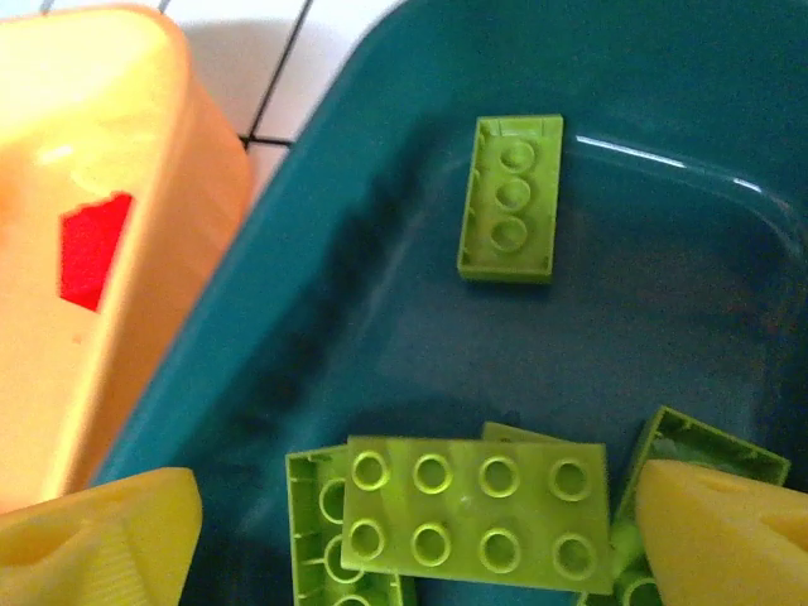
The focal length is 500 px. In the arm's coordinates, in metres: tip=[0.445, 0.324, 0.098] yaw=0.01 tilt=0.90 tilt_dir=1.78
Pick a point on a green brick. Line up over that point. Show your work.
Green brick: pixel (511, 195)
Where the gripper would land: (445, 499)
Error right in the image ≈ 0.024 m
Error up in the image ≈ 0.103 m
Image right, in the arm's axes = (cos(yaw), sin(yaw)) = (cos(0.01), sin(0.01)) = (1.000, 0.010)
Image up, in the arm's axes = (-sin(yaw), cos(yaw)) = (-0.010, 1.000)
Move = error right · image right + error up · image up = 0.024 · (1.000, 0.010) + 0.103 · (-0.010, 1.000) = (0.023, 0.103) m
Goal = tip + move = (0.445, 0.324) + (0.023, 0.103) = (0.468, 0.427) m
Length of the move = √(0.023² + 0.103²) = 0.106 m
Already lined up (within 0.02 m)? 0.106 ≥ 0.02, so no
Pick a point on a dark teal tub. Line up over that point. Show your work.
Dark teal tub: pixel (335, 327)
Where the gripper would land: (445, 499)
Error right in the image ≈ -0.044 m
Error up in the image ≈ 0.060 m
Image right, in the arm's axes = (cos(yaw), sin(yaw)) = (cos(0.01), sin(0.01)) = (1.000, 0.010)
Image up, in the arm's axes = (-sin(yaw), cos(yaw)) = (-0.010, 1.000)
Move = error right · image right + error up · image up = -0.044 · (1.000, 0.010) + 0.060 · (-0.010, 1.000) = (-0.045, 0.060) m
Goal = tip + move = (0.445, 0.324) + (-0.045, 0.060) = (0.400, 0.384) m
Length of the move = √((-0.045)² + 0.060²) = 0.075 m
Already lined up (within 0.02 m)? 0.075 ≥ 0.02, so no
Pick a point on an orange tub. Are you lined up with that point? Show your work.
Orange tub: pixel (107, 112)
Where the gripper would land: (445, 499)
Error right in the image ≈ -0.162 m
Error up in the image ≈ 0.180 m
Image right, in the arm's axes = (cos(yaw), sin(yaw)) = (cos(0.01), sin(0.01)) = (1.000, 0.010)
Image up, in the arm's axes = (-sin(yaw), cos(yaw)) = (-0.010, 1.000)
Move = error right · image right + error up · image up = -0.162 · (1.000, 0.010) + 0.180 · (-0.010, 1.000) = (-0.164, 0.178) m
Goal = tip + move = (0.445, 0.324) + (-0.164, 0.178) = (0.281, 0.502) m
Length of the move = √((-0.164)² + 0.178²) = 0.242 m
Lined up (within 0.02 m)? 0.242 ≥ 0.02, so no
